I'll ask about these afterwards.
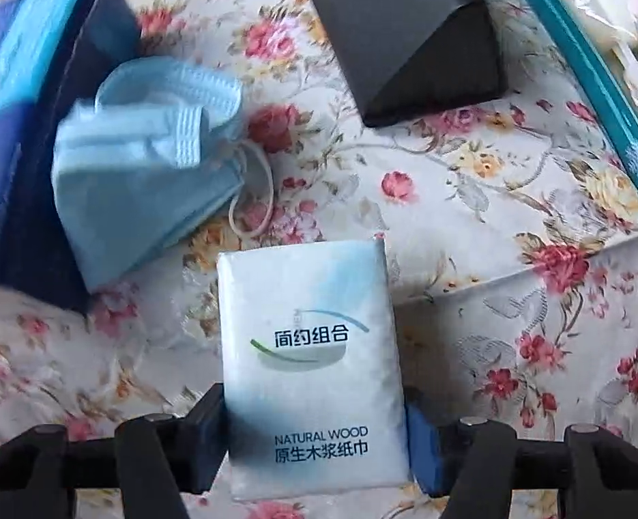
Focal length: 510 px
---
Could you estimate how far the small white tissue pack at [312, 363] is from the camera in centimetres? 13.0
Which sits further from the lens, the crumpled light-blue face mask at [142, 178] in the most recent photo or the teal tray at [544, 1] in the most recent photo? teal tray
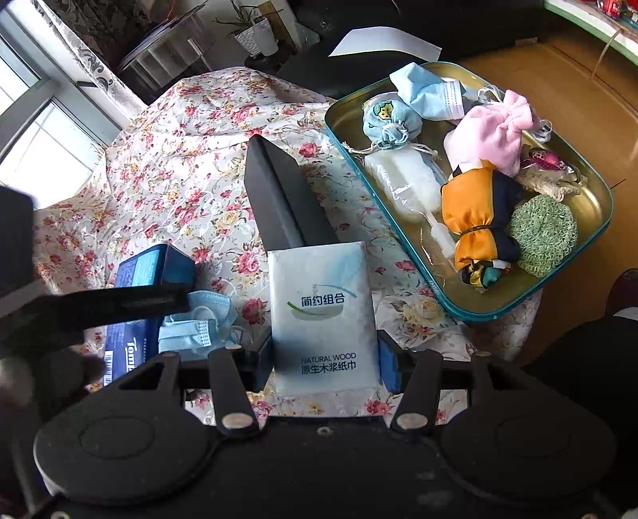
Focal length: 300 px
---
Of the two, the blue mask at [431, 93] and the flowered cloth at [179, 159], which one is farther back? flowered cloth
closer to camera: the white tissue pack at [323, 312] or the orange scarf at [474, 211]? white tissue pack
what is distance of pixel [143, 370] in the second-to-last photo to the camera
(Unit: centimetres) 18.2
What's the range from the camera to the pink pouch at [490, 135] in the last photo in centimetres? 19.4
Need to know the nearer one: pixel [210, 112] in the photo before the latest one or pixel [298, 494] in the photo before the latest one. pixel [298, 494] in the photo before the latest one
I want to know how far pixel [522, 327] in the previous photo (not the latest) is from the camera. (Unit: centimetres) 16.6
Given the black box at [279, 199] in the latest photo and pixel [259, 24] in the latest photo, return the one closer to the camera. black box at [279, 199] in the latest photo
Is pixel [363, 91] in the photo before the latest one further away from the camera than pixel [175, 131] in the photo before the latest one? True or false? true
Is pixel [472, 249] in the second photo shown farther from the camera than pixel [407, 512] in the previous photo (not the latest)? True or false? true
